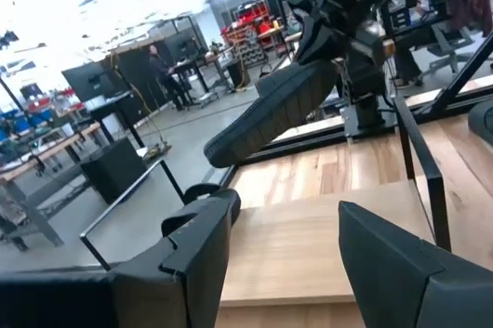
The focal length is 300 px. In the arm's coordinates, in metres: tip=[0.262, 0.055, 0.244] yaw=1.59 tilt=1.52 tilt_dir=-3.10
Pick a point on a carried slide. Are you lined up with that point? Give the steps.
Carried slide: at (278, 104)
Where the gripper would land, going straight down: below the image
Error right in the image ≈ -0.002 m
Error up in the image ≈ 0.331 m
Image right, in the arm's axes = (cos(yaw), sin(yaw)) = (cos(1.59), sin(1.59)) = (-0.019, 1.000)
Image up, in the arm's axes = (-sin(yaw), cos(yaw)) = (-1.000, -0.019)
Move = error right × image right + error up × image up = -0.002 × (-0.019, 1.000) + 0.331 × (-1.000, -0.019) = (-0.331, -0.008) m
Target = tip + move = (0.262, 0.055) + (-0.331, -0.008) = (-0.069, 0.047) m
Length of the move = √((-0.331)² + (-0.008)²) = 0.331 m
Lined up (within 0.02 m)? 0.331 ≥ 0.02, so no
